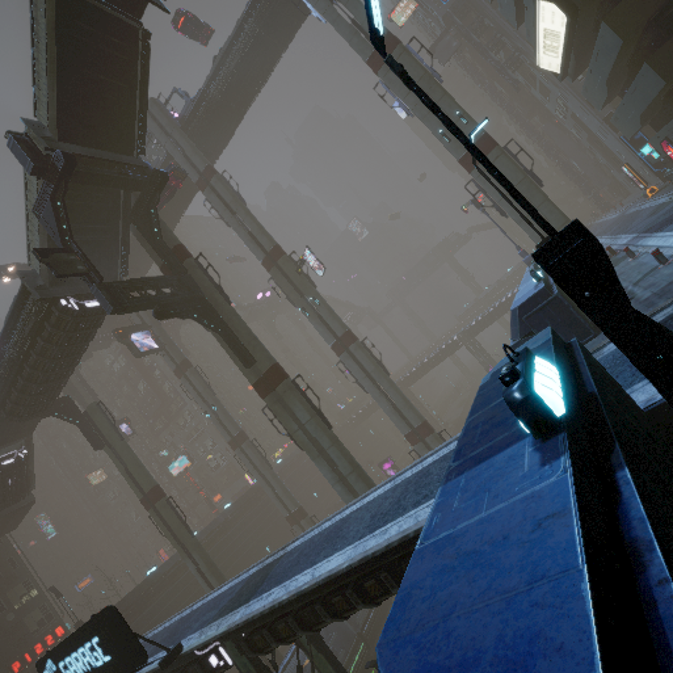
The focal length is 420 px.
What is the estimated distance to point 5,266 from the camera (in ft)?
134

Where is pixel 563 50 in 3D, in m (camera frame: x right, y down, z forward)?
(14.24, -17.92, 27.79)

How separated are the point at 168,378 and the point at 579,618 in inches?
2928

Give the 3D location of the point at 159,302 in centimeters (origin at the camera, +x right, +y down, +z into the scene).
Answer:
(-897, -167, 2100)

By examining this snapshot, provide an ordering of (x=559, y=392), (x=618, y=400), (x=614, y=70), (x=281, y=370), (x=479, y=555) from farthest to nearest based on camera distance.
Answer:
1. (x=614, y=70)
2. (x=281, y=370)
3. (x=618, y=400)
4. (x=559, y=392)
5. (x=479, y=555)

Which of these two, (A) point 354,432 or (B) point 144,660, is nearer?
(B) point 144,660

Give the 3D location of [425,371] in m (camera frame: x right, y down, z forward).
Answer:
(14.00, 5.77, 66.70)

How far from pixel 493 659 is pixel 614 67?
3362 cm

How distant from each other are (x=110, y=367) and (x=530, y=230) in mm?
70933

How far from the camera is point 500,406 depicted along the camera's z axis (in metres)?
4.57

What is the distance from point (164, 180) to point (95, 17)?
7085 millimetres

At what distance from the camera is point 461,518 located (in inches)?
111

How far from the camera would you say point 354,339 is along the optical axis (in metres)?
32.6

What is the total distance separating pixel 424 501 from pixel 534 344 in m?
5.59

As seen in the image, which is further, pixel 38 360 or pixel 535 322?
pixel 38 360

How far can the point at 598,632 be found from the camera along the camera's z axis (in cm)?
139

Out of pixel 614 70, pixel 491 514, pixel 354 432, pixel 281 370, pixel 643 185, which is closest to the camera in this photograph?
pixel 491 514

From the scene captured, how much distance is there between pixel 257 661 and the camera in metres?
14.2

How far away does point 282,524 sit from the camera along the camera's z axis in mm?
52365

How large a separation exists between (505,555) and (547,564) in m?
0.30

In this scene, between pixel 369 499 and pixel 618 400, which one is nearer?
pixel 618 400

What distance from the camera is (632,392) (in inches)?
297

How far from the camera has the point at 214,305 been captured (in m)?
23.8
